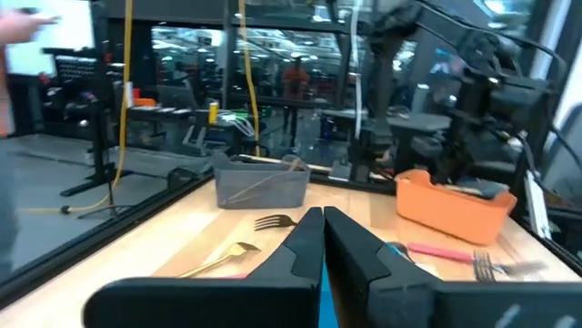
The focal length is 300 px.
Q: Is pixel (308, 101) nearer to the point the photo was taken from than the gold fork @ (226, 254)?
A: no
Q: Between pixel (246, 231) and pixel (306, 252), what's closest to the camera? Answer in a sentence.
A: Of pixel (246, 231) and pixel (306, 252), the lower depth value goes to pixel (306, 252).
Q: Let me know the depth of pixel (20, 170). In millimeters, please. Answer in a sentence.
A: The distance between the lens and pixel (20, 170) is 2969 mm.
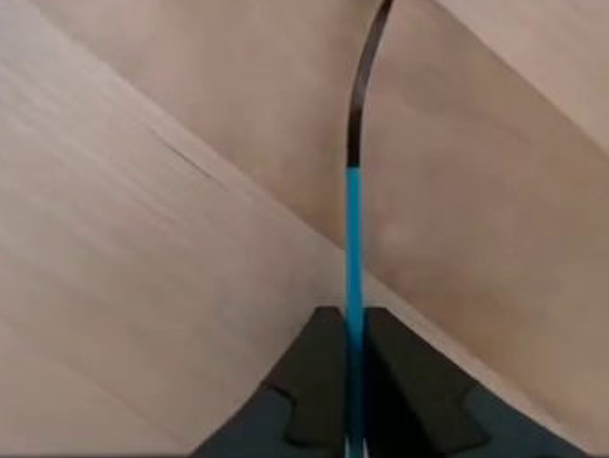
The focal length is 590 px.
Q: Let me know the depth of the blue-handled fork @ (356, 189). In millimeters, please. Answer in a sentence.
A: The distance between the lens and the blue-handled fork @ (356, 189) is 107 mm.
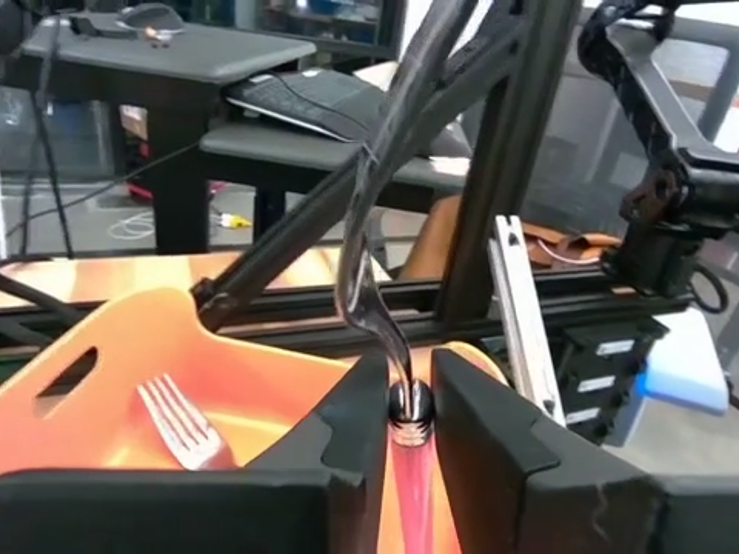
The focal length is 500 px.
Q: Let me know the depth of the orange bin @ (94, 370). In millimeters, please. Answer in a sentence.
A: The distance between the lens and the orange bin @ (94, 370) is 244 mm.
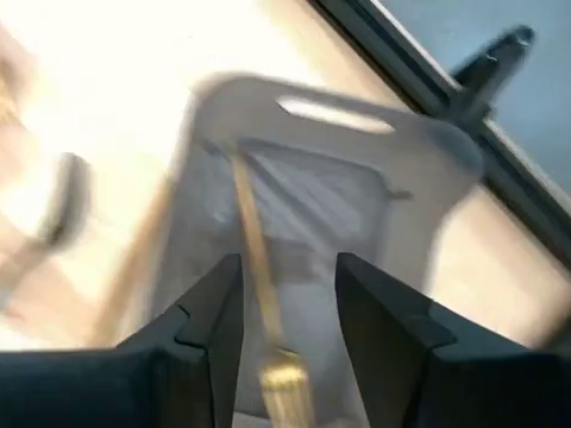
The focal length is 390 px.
Q: Let me know the depth of the grey bin @ (332, 189). In millimeters, please. Answer in a sentence.
A: The distance between the lens and the grey bin @ (332, 189) is 263 mm.
